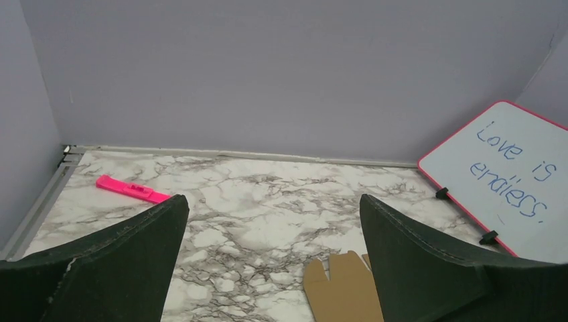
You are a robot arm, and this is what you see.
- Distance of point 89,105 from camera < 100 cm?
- yes
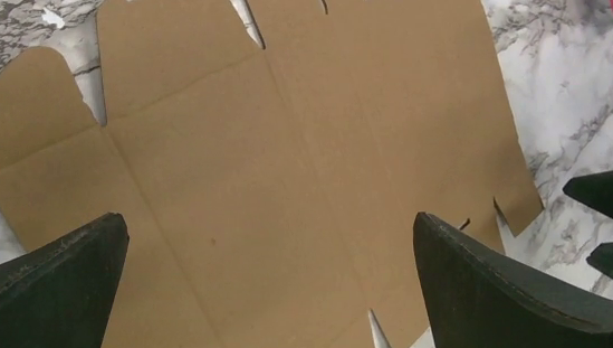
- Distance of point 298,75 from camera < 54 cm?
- yes
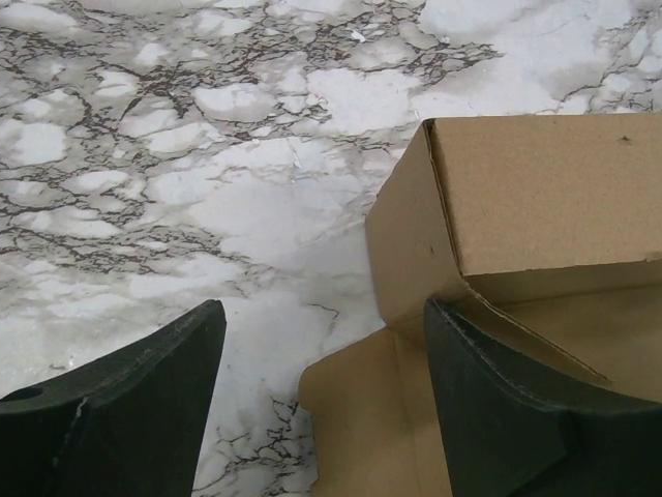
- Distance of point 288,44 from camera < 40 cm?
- yes
